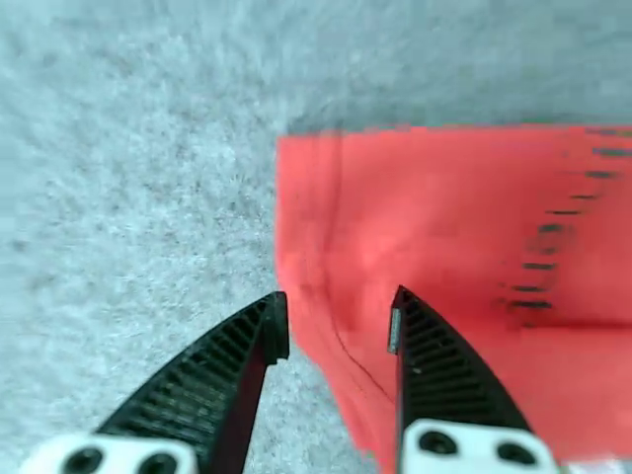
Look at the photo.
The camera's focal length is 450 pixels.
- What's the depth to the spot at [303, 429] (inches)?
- 7.4 inches
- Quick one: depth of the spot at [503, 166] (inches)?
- 5.0 inches
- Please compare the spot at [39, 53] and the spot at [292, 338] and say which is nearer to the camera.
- The spot at [39, 53]
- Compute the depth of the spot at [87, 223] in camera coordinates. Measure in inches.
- 5.7 inches
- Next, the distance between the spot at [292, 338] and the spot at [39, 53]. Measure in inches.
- 4.5 inches
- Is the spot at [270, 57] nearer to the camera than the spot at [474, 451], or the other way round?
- The spot at [474, 451]
